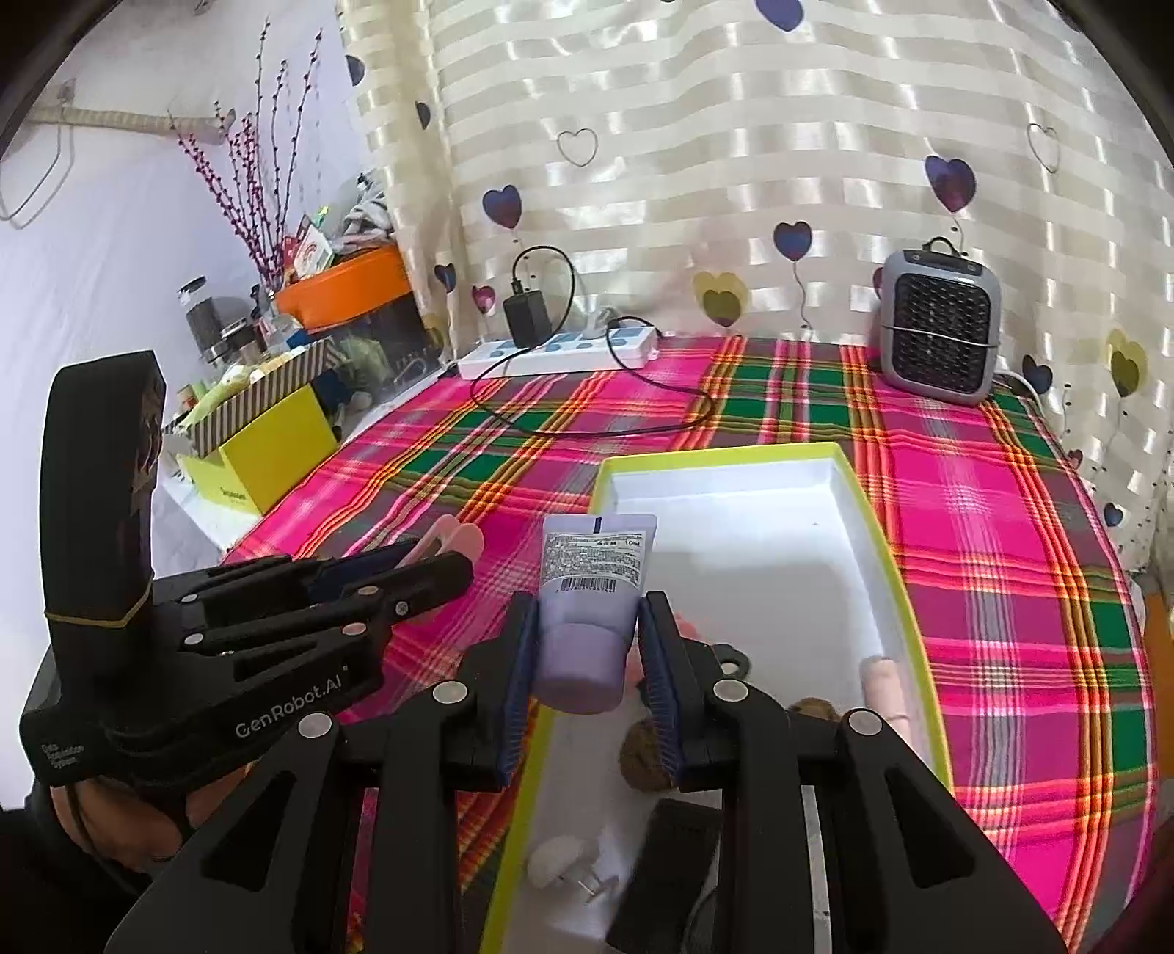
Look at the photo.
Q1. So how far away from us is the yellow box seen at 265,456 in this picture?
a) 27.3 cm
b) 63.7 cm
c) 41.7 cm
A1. c

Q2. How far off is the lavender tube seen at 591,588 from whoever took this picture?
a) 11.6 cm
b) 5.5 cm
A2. a

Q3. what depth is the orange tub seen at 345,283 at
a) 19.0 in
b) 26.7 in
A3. a

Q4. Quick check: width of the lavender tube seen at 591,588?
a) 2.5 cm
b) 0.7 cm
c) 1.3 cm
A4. a

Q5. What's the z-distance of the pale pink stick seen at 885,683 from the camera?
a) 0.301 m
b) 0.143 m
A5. b

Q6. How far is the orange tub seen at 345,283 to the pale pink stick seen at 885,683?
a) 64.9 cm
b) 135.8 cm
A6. a

